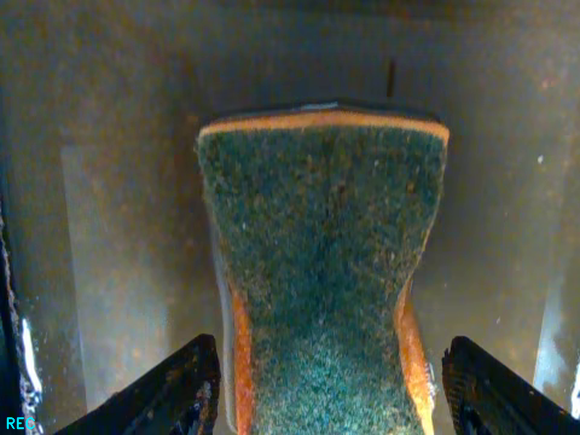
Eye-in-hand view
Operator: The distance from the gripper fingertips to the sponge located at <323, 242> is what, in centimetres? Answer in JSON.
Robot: {"result_cm": 3.1}
